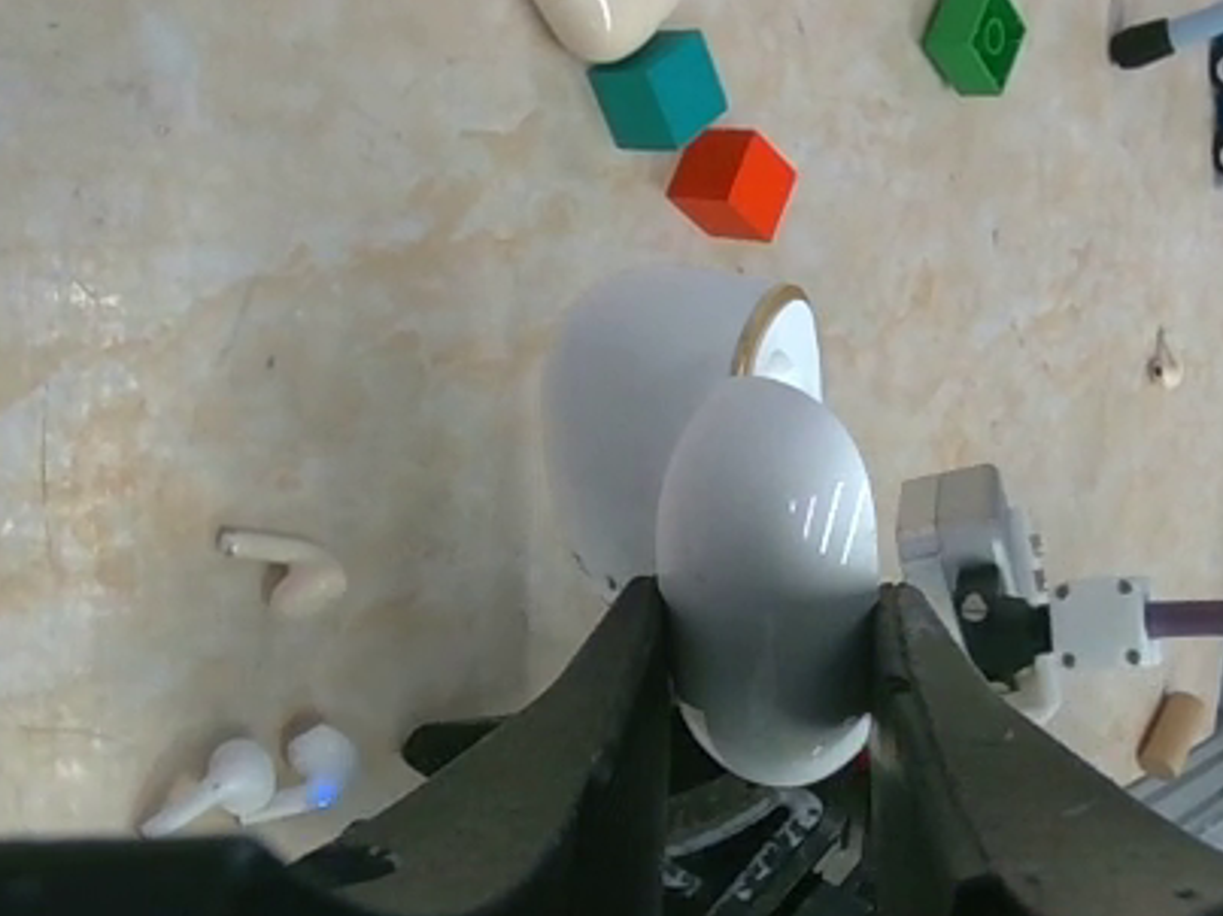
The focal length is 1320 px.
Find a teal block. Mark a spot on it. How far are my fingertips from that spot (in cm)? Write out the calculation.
Where the fingertips would meet: at (777, 617), depth ≈ 14.9 cm
Teal block: at (663, 98), depth ≈ 36.0 cm
Ahead = object depth - fingertip depth = 36.0 - 14.9 = 21.1 cm
Right of the fingertips ≈ -3.1 cm
Down from the fingertips ≈ -11.5 cm
Straight-line distance = √(ahead² + right² + down²) = √(21.1² + (-3.1)² + (-11.5)²) = 24.2 cm
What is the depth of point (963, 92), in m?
0.51
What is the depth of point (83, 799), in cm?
28.8
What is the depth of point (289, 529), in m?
0.32
